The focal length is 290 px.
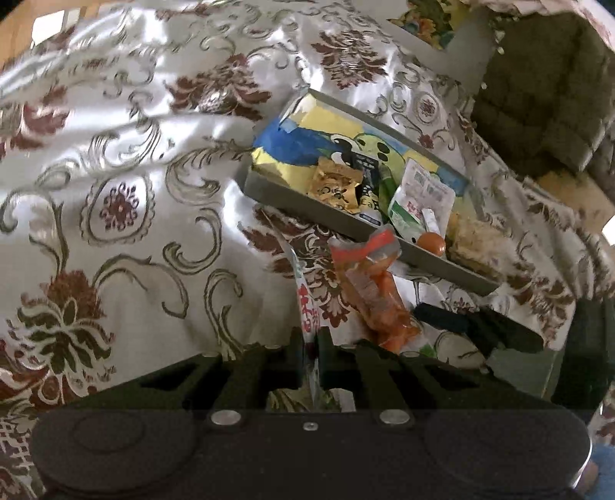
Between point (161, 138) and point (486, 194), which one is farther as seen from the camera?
point (486, 194)

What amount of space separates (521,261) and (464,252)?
0.515 ft

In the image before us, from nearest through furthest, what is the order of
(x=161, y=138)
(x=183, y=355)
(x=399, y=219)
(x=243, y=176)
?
1. (x=183, y=355)
2. (x=161, y=138)
3. (x=243, y=176)
4. (x=399, y=219)

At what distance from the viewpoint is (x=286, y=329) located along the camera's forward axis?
215 mm

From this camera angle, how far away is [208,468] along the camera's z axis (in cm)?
4.1

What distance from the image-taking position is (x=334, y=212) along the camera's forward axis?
0.297m

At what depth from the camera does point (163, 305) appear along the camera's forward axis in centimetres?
17.1

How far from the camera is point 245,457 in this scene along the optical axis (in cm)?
4.6

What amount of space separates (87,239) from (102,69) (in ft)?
0.903

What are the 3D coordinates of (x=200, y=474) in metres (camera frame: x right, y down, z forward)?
(-0.020, 0.038, 0.040)

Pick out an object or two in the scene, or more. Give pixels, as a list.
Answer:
- white seaweed pouch [306,307]

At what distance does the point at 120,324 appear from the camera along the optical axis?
0.479 feet

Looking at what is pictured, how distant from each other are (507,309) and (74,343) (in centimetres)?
47.8

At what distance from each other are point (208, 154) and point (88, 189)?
0.501 feet

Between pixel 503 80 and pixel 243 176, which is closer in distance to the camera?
pixel 243 176

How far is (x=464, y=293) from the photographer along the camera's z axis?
343 millimetres

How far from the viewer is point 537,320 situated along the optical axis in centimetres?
32.2

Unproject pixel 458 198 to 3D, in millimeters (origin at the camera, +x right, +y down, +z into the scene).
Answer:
(281, -127, 484)
